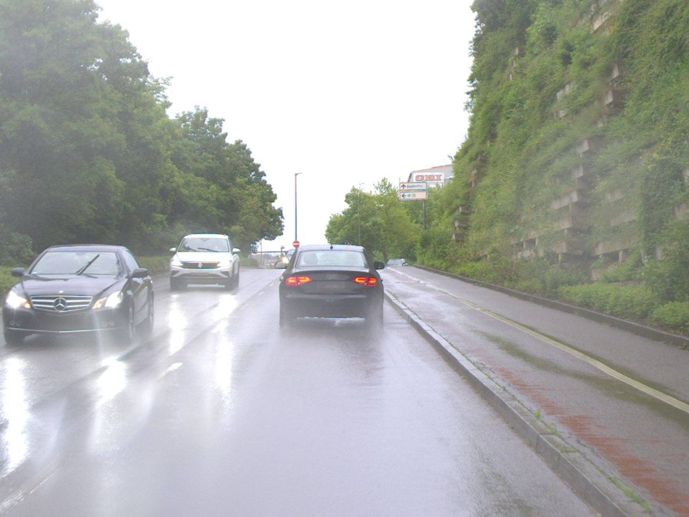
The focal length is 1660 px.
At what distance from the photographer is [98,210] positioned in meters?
51.1

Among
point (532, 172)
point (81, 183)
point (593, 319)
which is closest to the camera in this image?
point (593, 319)

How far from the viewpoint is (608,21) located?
46.5 m

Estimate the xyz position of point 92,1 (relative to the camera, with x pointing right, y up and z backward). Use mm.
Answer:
(-6707, 6794, -44310)

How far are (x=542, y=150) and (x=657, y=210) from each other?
19641mm

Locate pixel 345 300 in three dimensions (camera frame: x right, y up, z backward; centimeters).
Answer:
(1, -67, -2686)

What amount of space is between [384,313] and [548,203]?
57.8 feet

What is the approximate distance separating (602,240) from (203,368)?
20924 millimetres

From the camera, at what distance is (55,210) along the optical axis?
45.3 metres

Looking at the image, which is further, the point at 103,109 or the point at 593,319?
the point at 103,109

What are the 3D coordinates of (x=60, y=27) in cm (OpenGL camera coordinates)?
(-736, 594, -4305)

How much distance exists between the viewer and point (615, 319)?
83.7 ft

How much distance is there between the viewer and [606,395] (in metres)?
14.6

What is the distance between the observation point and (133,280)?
24.1 metres

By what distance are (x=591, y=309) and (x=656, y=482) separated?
1861 centimetres

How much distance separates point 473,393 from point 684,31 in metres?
19.4

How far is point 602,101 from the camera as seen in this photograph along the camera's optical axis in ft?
136

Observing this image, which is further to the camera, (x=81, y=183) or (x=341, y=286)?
(x=81, y=183)

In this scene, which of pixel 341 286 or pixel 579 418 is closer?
pixel 579 418

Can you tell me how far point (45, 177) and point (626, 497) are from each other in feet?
120

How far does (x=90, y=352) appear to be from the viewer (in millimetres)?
21174

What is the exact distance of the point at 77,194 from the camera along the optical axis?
43493 mm

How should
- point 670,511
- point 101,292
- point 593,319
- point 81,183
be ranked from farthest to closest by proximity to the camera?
point 81,183
point 593,319
point 101,292
point 670,511
